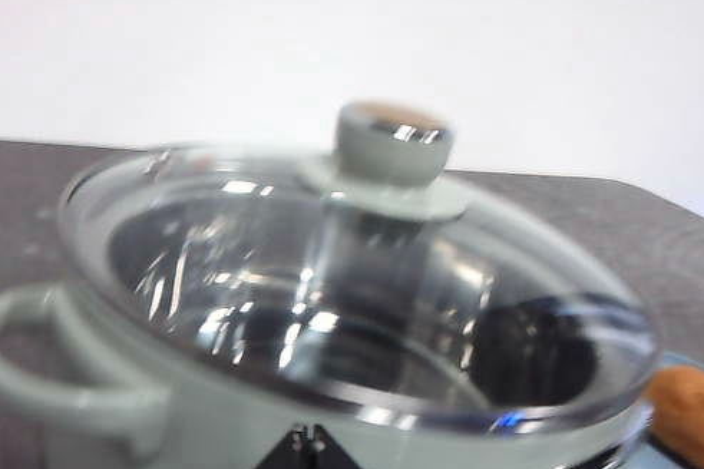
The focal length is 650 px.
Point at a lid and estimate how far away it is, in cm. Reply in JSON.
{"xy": [492, 299], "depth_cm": 32.8}
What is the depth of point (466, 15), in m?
0.824
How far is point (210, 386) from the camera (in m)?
0.187
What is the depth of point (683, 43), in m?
0.960
